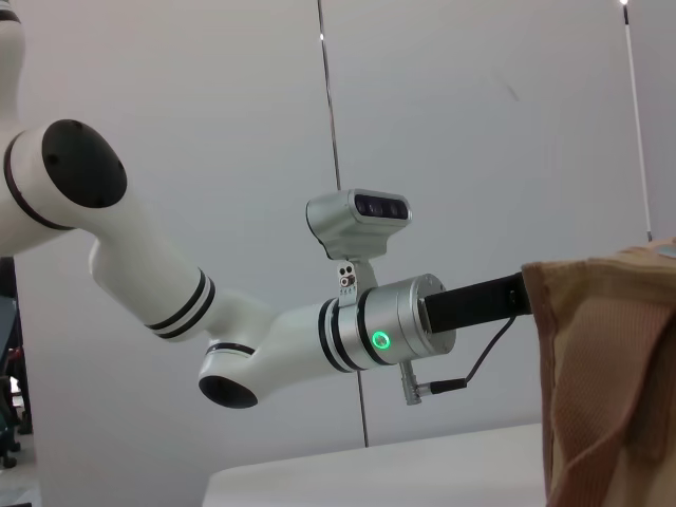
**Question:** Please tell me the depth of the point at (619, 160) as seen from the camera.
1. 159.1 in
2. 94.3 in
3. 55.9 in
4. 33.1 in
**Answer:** 4

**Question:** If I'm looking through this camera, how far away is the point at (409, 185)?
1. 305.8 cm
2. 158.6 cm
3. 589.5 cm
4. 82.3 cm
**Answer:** 4

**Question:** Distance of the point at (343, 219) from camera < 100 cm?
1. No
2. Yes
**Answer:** 2

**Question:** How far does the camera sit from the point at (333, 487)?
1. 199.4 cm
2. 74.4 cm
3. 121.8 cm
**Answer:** 2

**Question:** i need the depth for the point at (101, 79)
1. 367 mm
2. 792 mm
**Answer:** 2

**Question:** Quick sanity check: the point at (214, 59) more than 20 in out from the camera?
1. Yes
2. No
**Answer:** 1

